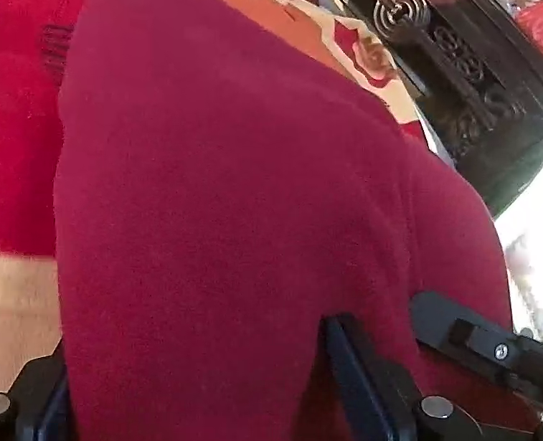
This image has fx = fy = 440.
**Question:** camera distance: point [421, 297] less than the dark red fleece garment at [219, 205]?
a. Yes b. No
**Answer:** b.

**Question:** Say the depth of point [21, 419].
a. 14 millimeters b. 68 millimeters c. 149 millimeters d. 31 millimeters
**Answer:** b.

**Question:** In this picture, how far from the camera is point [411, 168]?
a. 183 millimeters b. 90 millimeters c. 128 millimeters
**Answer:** a.

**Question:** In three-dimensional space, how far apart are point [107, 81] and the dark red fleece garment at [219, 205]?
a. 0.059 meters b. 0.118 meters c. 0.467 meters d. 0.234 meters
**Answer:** a.

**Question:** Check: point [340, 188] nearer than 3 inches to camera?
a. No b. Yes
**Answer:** a.

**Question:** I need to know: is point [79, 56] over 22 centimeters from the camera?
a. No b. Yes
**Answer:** a.

